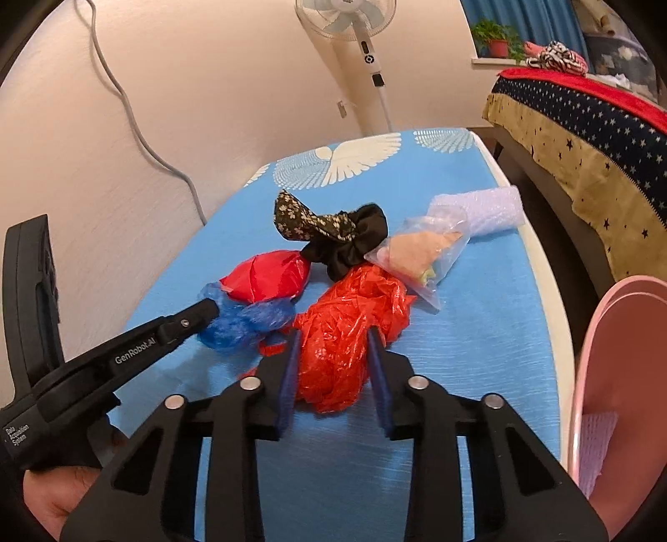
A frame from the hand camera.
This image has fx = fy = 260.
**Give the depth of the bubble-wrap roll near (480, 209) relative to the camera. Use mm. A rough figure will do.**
190

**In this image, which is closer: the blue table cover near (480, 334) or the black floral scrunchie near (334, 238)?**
blue table cover

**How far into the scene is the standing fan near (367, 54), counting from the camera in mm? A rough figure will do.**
867

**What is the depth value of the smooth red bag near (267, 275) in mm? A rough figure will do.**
205

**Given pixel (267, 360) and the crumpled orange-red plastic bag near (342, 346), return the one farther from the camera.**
crumpled orange-red plastic bag near (342, 346)

